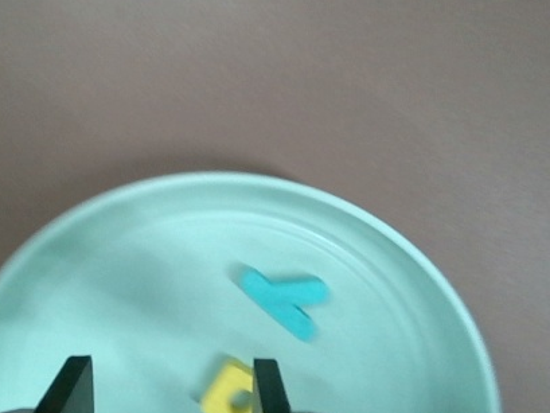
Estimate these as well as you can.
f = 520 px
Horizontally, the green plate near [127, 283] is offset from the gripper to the left.
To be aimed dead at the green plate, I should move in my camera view up.
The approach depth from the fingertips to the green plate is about 4 cm.
